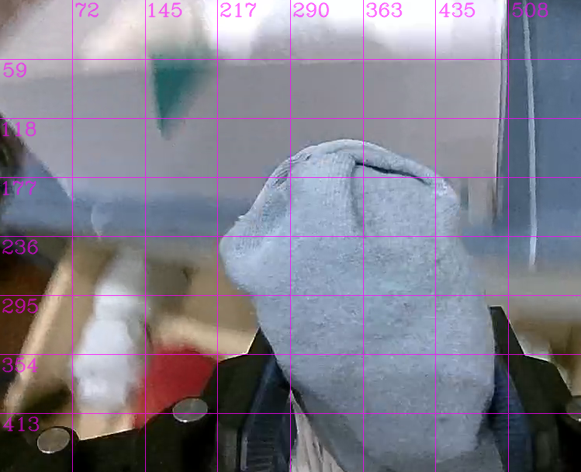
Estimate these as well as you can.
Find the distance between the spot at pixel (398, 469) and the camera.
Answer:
~9.3 cm
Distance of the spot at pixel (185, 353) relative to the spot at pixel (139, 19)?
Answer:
~23.0 cm
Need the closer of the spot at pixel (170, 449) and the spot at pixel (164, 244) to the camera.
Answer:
The spot at pixel (170, 449)
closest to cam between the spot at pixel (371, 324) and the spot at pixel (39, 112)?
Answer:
The spot at pixel (371, 324)
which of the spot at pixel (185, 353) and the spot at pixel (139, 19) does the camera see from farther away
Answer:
The spot at pixel (185, 353)
